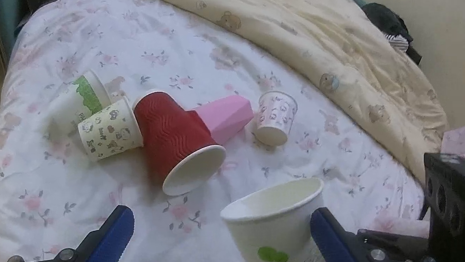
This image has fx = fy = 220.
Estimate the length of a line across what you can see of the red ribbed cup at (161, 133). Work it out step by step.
True span ≈ 7.6 cm
Edges: (143, 146), (193, 111)
Span in pixels = √((193 - 143)² + (146 - 111)²) = 61 px
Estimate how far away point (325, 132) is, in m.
0.401
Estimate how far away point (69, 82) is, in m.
0.290
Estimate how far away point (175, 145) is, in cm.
22.4
